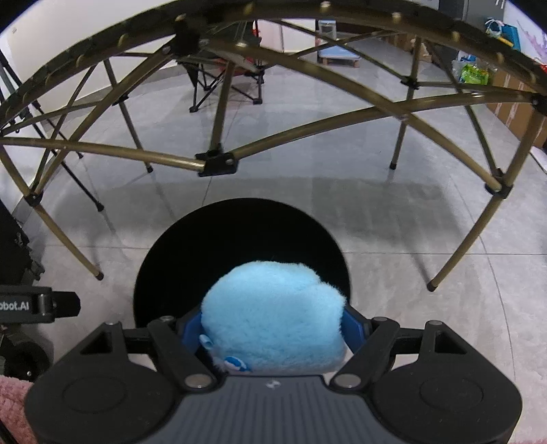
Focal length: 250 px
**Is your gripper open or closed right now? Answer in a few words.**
Closed around an object

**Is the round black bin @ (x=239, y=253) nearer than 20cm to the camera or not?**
no

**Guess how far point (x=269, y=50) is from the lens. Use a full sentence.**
Relative to the camera, point (x=269, y=50) sits at a depth of 16.4cm.

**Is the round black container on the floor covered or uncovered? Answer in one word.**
Uncovered

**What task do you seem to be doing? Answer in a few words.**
Putting a plush toy in a bin

